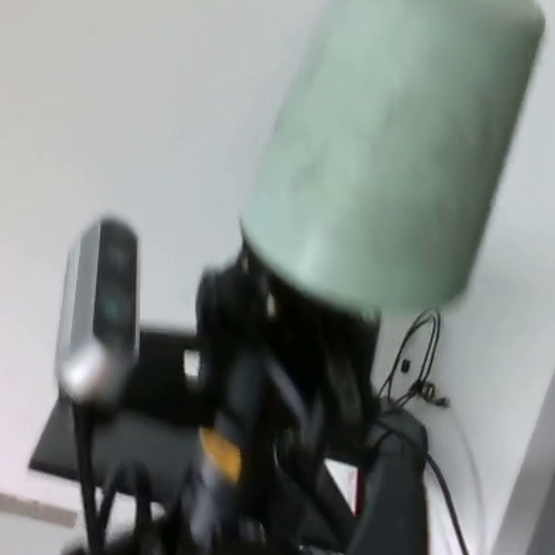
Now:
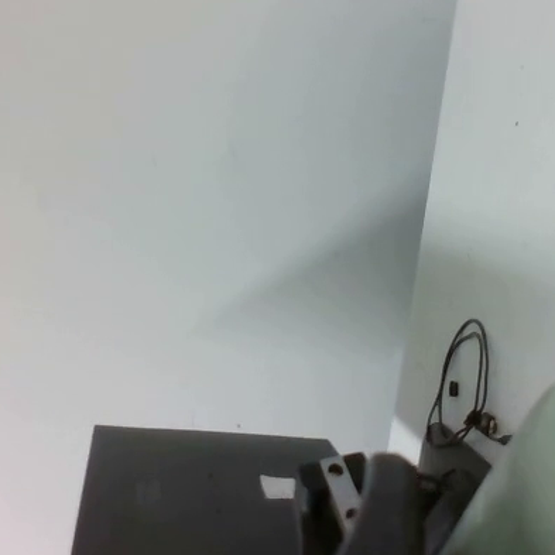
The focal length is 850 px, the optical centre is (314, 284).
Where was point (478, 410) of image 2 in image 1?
[421, 379]
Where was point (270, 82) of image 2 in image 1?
[297, 85]
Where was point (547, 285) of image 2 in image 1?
[495, 272]
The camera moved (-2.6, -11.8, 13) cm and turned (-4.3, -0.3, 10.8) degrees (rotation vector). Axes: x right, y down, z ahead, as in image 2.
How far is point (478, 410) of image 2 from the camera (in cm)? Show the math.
In image 1: (421, 379)
Lens distortion: small
Without the rotation = (421, 379) rotated by (4.3, 0.3, -10.8) degrees = (435, 293)
Disparity in y = 293 − 410 = -117 px
Pixels from centre = 293 − 284 = 9 px
Depth = (focal length × move down − pixels from centre × move ahead) / disparity = (850 × (-11.8) − 9 × 13) / (-117) = (-10030 − 117) / (-117) = -10147 / (-117) = 86.7 cm
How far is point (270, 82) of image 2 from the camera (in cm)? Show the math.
In image 1: (297, 85)
Lens distortion: small
Without the rotation = (297, 85) rotated by (4.3, 0.3, -10.8) degrees = (257, 23)
Disparity in y = 23 − 82 = -59 px
Pixels from centre = 23 − 284 = -261 px
Depth = (focal length × move down − pixels from centre × move ahead) / disparity = (850 × (-11.8) − (-261) × 13) / (-59) = (-10030 − (-3393)) / (-59) = -6637 / (-59) = 112.5 cm
